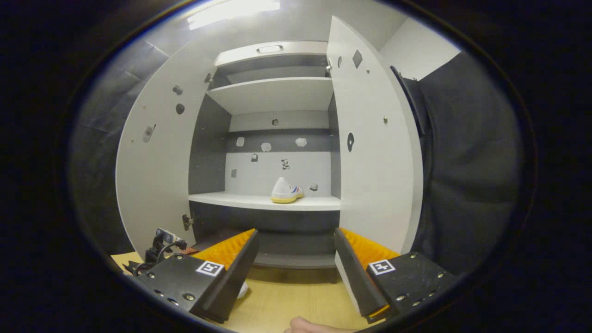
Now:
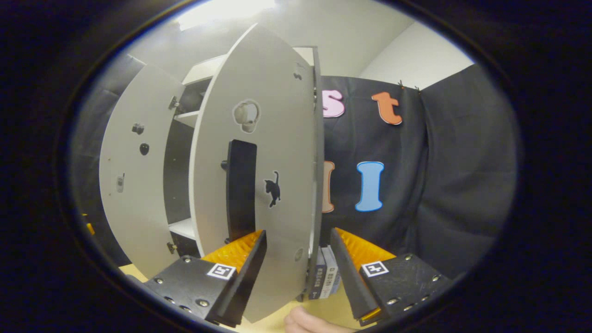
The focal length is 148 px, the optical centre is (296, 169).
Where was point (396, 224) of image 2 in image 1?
hidden
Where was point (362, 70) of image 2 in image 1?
hidden
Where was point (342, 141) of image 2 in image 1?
hidden
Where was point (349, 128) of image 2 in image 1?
hidden
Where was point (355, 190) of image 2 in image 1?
hidden
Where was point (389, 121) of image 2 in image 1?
hidden
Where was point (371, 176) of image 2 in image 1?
hidden
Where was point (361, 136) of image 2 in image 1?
hidden
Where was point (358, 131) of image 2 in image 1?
hidden
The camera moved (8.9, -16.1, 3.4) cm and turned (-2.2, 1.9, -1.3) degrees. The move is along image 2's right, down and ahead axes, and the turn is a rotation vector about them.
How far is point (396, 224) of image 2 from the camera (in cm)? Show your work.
Same point in image 1: hidden, so can't triangulate
Depth ≈ 73.4 cm
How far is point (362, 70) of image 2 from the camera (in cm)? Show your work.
Same point in image 1: hidden, so can't triangulate
Depth ≈ 167.3 cm
